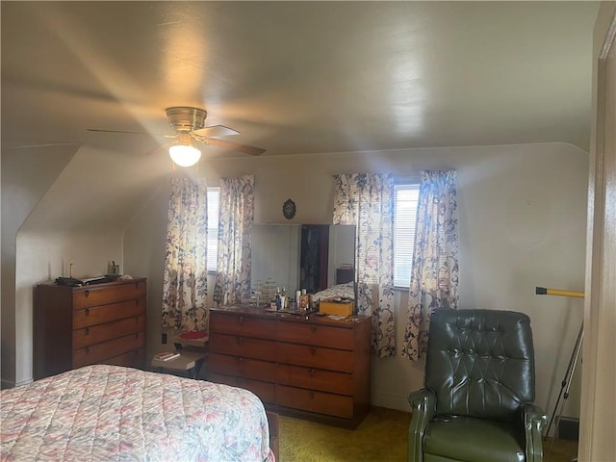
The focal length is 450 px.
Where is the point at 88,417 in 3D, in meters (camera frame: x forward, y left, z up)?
(2.17, 1.07, -0.90)

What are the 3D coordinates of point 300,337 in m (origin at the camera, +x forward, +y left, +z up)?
(3.92, 0.06, -0.93)

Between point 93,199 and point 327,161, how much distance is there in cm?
242

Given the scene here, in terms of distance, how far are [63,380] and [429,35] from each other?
267 centimetres

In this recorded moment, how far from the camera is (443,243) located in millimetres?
3896

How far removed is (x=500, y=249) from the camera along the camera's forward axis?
3.81m

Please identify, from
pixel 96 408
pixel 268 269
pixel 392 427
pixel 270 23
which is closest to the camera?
pixel 270 23

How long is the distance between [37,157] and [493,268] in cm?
421

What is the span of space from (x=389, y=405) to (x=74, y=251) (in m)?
3.64

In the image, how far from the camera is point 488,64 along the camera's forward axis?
1.95m

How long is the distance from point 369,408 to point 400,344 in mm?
657

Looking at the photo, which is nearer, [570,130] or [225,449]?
[225,449]

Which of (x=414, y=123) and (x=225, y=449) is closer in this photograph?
(x=225, y=449)

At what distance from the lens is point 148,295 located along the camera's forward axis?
17.4ft

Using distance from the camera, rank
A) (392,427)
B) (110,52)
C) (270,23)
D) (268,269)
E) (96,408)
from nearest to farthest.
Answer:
(270,23)
(110,52)
(96,408)
(392,427)
(268,269)

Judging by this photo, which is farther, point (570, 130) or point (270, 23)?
point (570, 130)

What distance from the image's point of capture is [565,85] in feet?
7.25

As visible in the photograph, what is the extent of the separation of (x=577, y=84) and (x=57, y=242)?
15.5 ft

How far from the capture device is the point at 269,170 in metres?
4.66

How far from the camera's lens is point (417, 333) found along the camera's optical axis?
3.96m

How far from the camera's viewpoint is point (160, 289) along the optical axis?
524cm

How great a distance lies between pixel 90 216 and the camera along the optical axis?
4.81 meters

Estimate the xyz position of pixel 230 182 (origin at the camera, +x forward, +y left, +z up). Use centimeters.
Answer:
(475, 82, 51)
